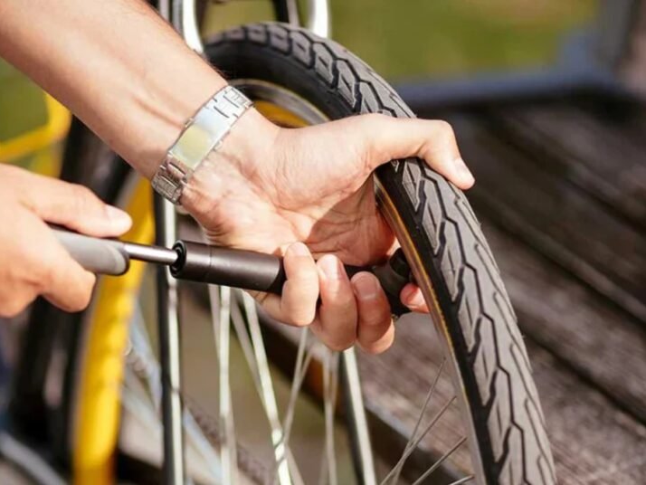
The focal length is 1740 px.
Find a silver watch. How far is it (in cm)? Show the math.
Location: (198, 141)
Endpoints: (158, 193), (238, 90)
Size in the image = √((238 − 158)² + (193 − 90)²) = 130 px
True size ≈ 6.2 cm
Depth = focal length × true size / size in the image = 1740 × 6.2 / 130 = 83.0 cm
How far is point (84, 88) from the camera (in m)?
0.851
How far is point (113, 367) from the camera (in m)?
1.161
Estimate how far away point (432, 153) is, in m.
0.766
